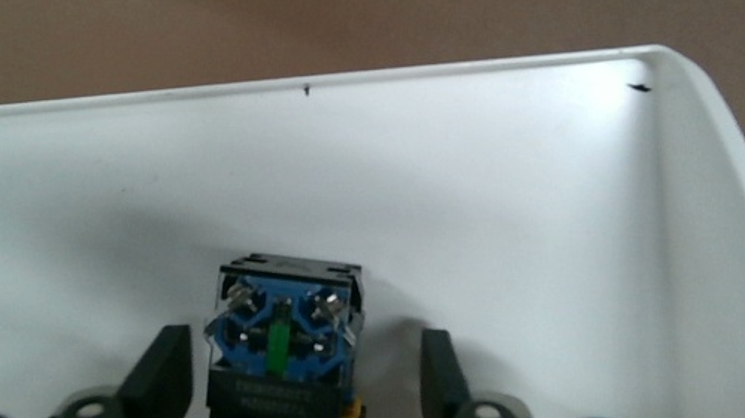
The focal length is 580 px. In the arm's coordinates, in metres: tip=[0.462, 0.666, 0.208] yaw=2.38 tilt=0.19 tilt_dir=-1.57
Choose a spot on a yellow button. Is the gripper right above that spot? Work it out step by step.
Yellow button: at (282, 359)
Going straight down, the gripper lands at: (309, 354)
Offset right in the image ≈ -0.001 m
Offset up in the image ≈ 0.007 m
Image right, in the arm's axes = (cos(yaw), sin(yaw)) = (cos(2.38), sin(2.38)) = (-0.724, 0.690)
Image up, in the arm's axes = (-sin(yaw), cos(yaw)) = (-0.690, -0.724)
Move = offset right × image right + offset up × image up = -0.001 × (-0.724, 0.690) + 0.007 × (-0.690, -0.724) = (-0.004, -0.006) m
Goal = tip + move = (0.462, 0.666) + (-0.004, -0.006) = (0.458, 0.660) m
Distance to move = √((-0.004)² + (-0.006)²) = 0.007 m
Lined up (within 0.02 m)? 0.007 < 0.02, so yes
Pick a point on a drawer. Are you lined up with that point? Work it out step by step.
Drawer: at (493, 172)
Going straight down, the gripper lands at: (309, 354)
Offset right in the image ≈ 0.052 m
Offset up in the image ≈ 0.051 m
Image right, in the arm's axes = (cos(yaw), sin(yaw)) = (cos(2.38), sin(2.38)) = (-0.724, 0.690)
Image up, in the arm's axes = (-sin(yaw), cos(yaw)) = (-0.690, -0.724)
Move = offset right × image right + offset up × image up = 0.052 × (-0.724, 0.690) + 0.051 × (-0.690, -0.724) = (-0.073, -0.001) m
Goal = tip + move = (0.462, 0.666) + (-0.073, -0.001) = (0.389, 0.665) m
Distance to move = √((-0.073)² + (-0.001)²) = 0.073 m
Lined up (within 0.02 m)? 0.073 ≥ 0.02, so no
